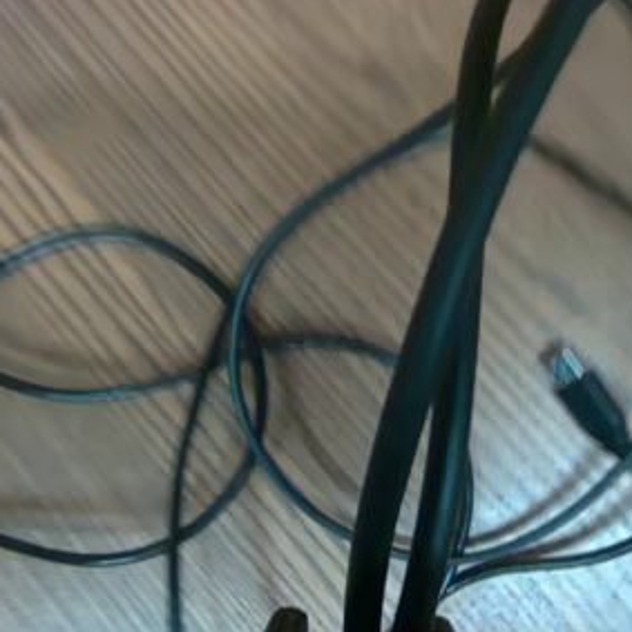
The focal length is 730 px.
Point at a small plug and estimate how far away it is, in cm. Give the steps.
Position in the image: (581, 389)
Opposite edges: (551, 348), (624, 449)
Apparent size = sqrt((624 - 551)^2 + (449 - 348)^2) = 125 px
True size ≈ 4.8 cm
Depth = focal length * true size / apparent size = 730 * 4.8 / 125 = 28.0 cm
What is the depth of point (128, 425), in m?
0.29
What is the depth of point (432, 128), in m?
0.28
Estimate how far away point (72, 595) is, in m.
0.29
